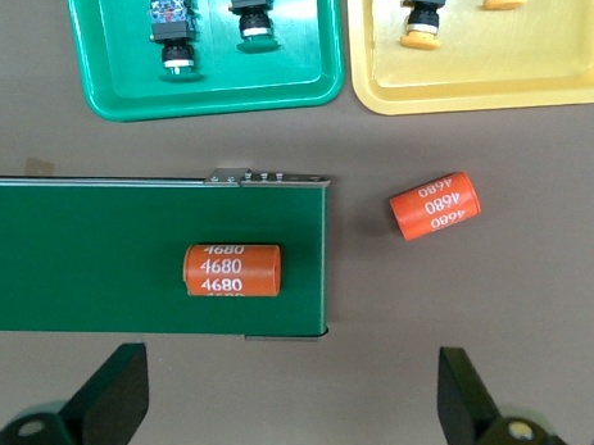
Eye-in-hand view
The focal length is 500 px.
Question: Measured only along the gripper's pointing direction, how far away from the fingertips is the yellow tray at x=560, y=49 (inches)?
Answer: about 13.4 in

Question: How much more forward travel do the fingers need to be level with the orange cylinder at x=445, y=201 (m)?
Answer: about 0.322 m

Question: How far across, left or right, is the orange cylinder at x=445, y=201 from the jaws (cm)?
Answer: 12.6 cm right

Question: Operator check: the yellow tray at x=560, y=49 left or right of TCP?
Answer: right

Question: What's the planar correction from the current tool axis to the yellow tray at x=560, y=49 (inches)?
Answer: 9.5 in right, 5.9 in up

